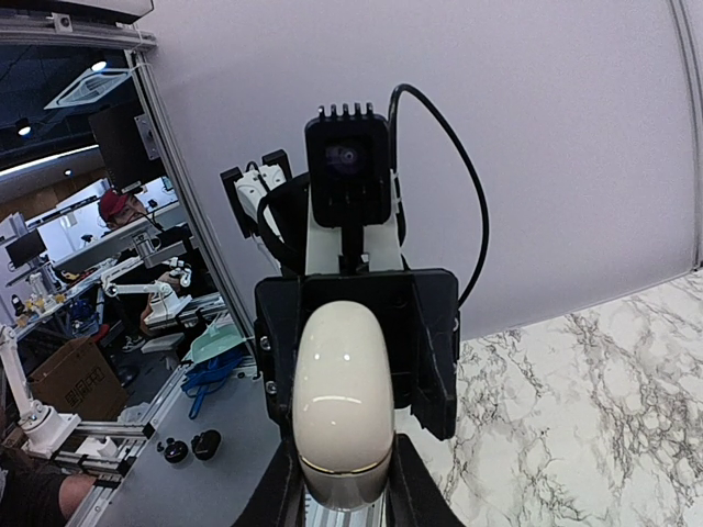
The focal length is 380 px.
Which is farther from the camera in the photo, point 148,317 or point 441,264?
point 148,317

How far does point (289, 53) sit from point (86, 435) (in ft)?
3.139

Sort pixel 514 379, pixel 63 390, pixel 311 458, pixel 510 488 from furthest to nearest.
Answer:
pixel 63 390 > pixel 514 379 > pixel 510 488 > pixel 311 458

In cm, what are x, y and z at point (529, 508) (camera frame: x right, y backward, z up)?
(21.1, -32.6, -27.8)

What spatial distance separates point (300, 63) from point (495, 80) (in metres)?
0.330

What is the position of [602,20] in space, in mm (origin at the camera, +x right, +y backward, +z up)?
(465, -468, 431)

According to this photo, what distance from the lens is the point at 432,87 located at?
569 mm

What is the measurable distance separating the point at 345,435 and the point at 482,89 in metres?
0.629

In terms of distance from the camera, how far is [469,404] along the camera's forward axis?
1.694 feet

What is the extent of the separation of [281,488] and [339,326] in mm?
39

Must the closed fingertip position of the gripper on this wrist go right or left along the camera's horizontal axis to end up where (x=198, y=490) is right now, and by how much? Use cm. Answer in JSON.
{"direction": "left", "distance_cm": 23.4}

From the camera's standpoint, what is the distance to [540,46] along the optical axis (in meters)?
0.511

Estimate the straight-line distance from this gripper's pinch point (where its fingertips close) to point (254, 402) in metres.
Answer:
0.661

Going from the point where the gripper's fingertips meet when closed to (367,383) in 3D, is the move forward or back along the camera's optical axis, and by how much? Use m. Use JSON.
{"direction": "back", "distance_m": 0.018}

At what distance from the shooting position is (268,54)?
57.8cm

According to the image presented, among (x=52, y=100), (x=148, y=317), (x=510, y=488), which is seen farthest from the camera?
(x=52, y=100)

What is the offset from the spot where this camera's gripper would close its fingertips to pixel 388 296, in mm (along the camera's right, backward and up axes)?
(20, -81, 35)

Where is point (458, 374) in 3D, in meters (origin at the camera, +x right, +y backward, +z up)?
(0.193, -0.589, -0.188)

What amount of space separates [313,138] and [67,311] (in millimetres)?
3445

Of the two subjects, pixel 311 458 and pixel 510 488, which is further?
pixel 510 488

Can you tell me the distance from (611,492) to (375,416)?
1.421 feet

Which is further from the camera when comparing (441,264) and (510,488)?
(441,264)

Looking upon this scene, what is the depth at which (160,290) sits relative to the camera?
1.271 metres

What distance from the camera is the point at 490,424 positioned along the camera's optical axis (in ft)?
1.537

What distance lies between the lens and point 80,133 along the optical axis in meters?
3.568

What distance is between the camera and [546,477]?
0.355m

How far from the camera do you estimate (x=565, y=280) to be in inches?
25.93
